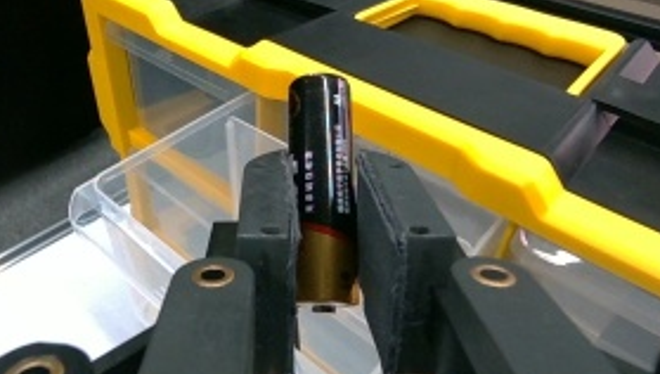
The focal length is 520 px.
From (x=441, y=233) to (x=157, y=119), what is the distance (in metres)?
0.270

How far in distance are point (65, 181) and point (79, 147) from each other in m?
0.184

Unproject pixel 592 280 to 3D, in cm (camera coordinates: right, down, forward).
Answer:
(7.9, 2.8, 16.5)

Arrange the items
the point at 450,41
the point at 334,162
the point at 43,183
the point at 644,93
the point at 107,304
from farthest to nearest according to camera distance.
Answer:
the point at 43,183, the point at 107,304, the point at 450,41, the point at 644,93, the point at 334,162

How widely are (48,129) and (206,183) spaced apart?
1.491 m

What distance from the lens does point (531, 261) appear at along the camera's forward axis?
0.178 m

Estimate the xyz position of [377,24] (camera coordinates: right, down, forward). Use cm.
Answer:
(2.4, -8.5, 26.7)

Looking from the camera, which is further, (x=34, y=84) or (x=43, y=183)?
(x=43, y=183)

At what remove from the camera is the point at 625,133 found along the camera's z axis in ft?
0.654

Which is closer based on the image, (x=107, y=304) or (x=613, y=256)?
(x=613, y=256)

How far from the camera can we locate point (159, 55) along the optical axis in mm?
258

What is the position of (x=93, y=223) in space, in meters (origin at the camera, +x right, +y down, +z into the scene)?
(-0.084, 0.013, 0.175)

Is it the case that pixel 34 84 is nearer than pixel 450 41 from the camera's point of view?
No

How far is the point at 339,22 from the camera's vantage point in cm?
24.5

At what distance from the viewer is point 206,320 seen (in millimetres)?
62

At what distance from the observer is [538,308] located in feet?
0.221

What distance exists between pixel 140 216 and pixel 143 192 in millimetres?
11

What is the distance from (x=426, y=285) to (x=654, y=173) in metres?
0.139

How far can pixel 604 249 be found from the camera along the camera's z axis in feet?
0.513

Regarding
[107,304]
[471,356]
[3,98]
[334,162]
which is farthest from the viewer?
[3,98]

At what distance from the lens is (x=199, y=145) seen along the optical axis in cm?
21.2

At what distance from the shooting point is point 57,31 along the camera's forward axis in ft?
4.361
